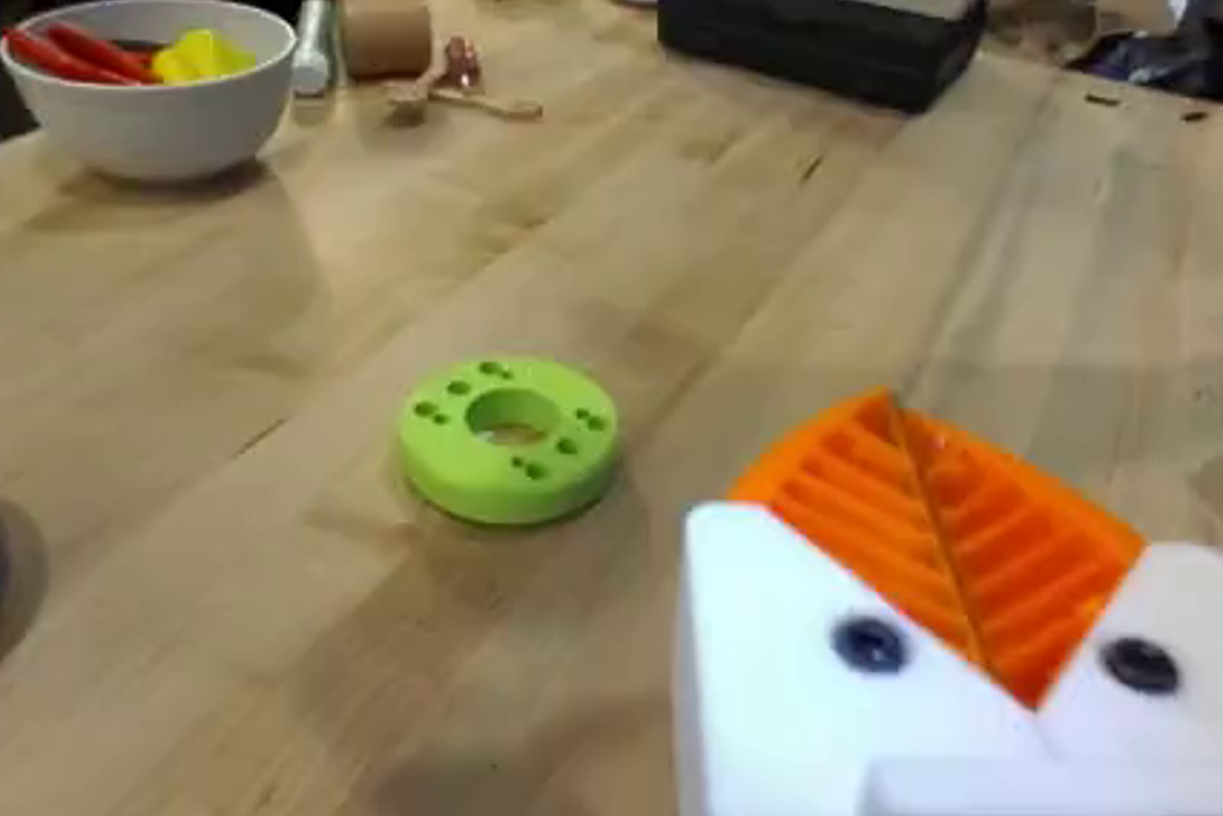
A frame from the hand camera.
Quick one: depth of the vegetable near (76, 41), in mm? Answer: 594 mm
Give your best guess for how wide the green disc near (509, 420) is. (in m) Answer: 0.083 m
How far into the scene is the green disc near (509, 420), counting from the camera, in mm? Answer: 440 mm
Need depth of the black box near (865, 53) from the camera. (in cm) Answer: 77.5 cm
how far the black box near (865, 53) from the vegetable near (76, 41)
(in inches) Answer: 20.6 in
